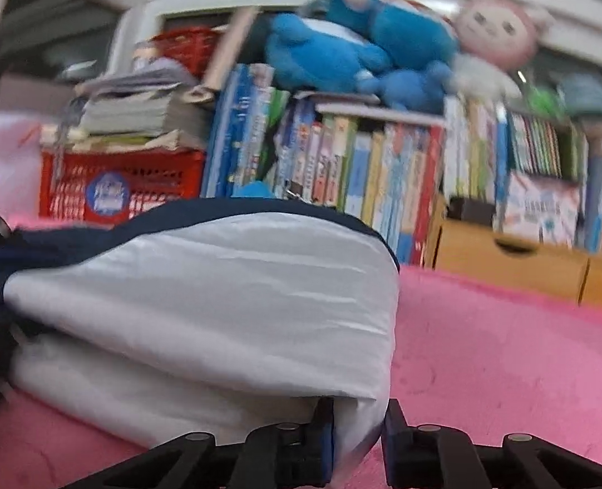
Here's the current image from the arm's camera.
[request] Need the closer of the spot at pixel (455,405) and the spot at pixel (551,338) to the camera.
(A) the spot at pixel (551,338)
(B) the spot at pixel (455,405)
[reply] B
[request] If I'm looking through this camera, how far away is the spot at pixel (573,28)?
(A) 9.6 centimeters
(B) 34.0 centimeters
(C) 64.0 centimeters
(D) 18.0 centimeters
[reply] C
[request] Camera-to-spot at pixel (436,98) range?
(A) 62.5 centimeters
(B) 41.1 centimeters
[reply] A
